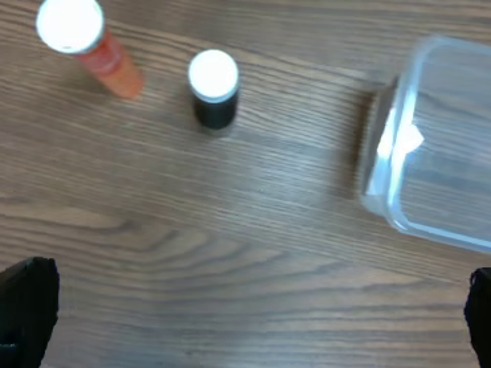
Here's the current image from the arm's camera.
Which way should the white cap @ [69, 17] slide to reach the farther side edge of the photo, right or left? Right.
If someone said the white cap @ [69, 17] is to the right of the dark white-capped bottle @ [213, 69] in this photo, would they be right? No.
